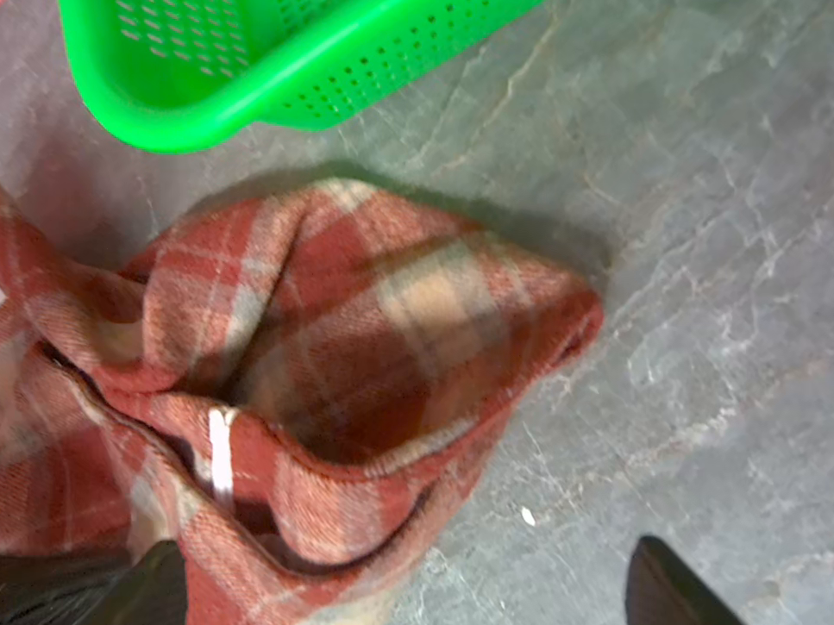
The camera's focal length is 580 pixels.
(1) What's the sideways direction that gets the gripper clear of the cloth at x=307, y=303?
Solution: right
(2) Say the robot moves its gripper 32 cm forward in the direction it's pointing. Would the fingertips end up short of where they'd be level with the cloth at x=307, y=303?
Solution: No.
